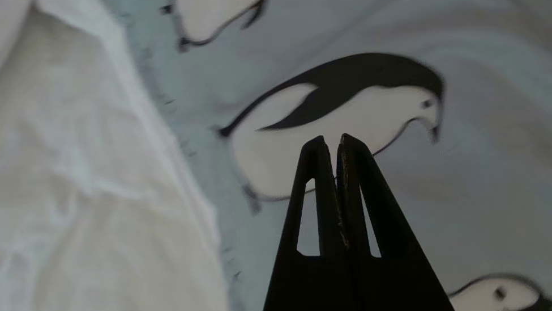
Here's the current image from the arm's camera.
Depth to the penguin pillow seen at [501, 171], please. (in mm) It's 164 millimetres away.
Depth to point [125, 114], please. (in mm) It's 499 millimetres away.
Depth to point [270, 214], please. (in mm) It's 215 millimetres away.
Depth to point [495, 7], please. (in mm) It's 177 millimetres away.
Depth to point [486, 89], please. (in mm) It's 169 millimetres away.
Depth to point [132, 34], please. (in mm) It's 340 millimetres away.
